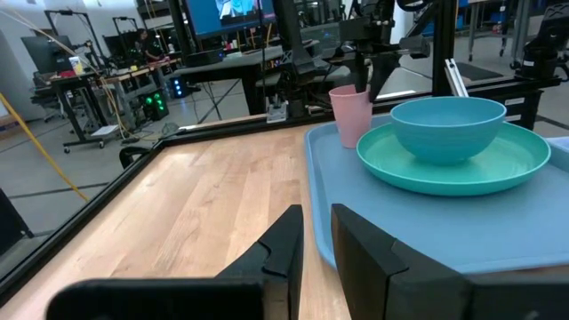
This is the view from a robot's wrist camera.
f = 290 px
(1) Which side would I find the round turquoise plate at pixel (516, 155) on relative to my fingers, left or right?
[1] left
[2] right
Solution: [2]
(2) The gripper needs to line up with the blue bowl at pixel (433, 130); what side-to-side move does that take?
[1] right by 18 centimetres
[2] left by 18 centimetres
Solution: [1]
(3) How far are the pincers' tips from the cup at pixel (352, 107)?
[1] 146 centimetres
[2] 44 centimetres
[3] 80 centimetres
[4] 267 centimetres
Solution: [2]
(4) What lateral offset separates the tray at pixel (492, 232) from the gripper's fingertips?
[1] right by 21 centimetres
[2] left by 21 centimetres
Solution: [1]
(5) How far does the camera sit from the round turquoise plate at pixel (516, 155)?
[1] 40 centimetres
[2] 61 centimetres
Solution: [1]
